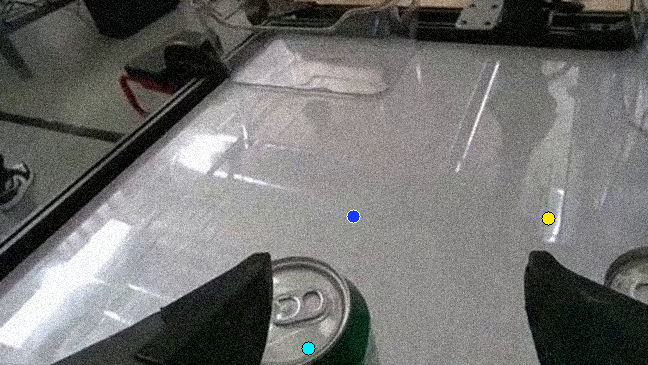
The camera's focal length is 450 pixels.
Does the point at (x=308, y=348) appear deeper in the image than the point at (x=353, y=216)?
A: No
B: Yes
A
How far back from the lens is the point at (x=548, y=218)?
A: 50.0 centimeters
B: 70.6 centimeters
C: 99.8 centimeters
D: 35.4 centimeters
D
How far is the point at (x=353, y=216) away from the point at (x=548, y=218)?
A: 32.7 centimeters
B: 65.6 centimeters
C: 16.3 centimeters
C
